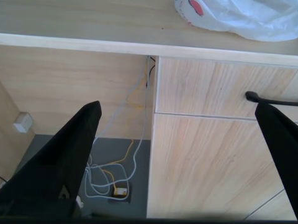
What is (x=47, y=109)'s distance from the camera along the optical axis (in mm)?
1166

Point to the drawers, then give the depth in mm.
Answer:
(215, 87), 372 mm

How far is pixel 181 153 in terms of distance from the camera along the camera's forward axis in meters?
0.54

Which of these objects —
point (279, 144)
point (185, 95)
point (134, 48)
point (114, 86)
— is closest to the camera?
point (279, 144)

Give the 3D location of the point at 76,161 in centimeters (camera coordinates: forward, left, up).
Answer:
(9.5, 3.3, -2.3)

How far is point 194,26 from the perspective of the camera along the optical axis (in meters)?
0.36

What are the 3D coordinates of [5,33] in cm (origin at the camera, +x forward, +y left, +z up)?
(35.0, 23.5, 12.9)

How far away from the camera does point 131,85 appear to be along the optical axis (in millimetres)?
1009

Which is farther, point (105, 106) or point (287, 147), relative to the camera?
point (105, 106)

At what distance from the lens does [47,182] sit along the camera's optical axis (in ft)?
0.24

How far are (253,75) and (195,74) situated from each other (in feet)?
0.33

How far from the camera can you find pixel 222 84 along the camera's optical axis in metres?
0.36

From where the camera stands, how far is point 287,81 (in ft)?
1.10

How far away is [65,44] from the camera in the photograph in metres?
0.34

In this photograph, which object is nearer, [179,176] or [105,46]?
[105,46]

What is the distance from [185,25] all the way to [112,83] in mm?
683

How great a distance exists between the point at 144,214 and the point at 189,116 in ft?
2.75

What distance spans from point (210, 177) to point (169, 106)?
330 mm
